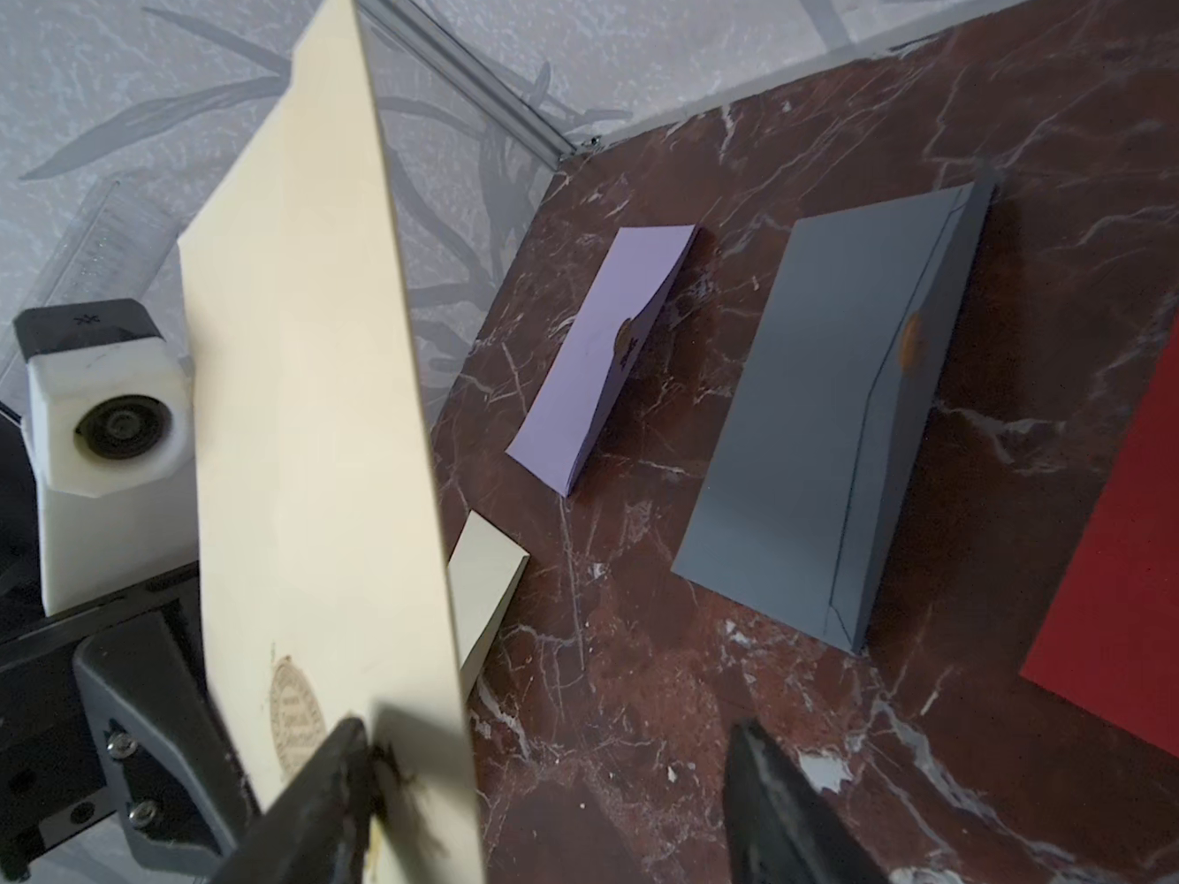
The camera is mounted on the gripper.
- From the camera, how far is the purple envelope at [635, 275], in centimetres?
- About 49.8 cm from the camera.
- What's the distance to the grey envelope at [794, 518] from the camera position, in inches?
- Looks like 11.7 in.
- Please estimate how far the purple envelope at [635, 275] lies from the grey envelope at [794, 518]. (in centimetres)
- ~25.7 cm
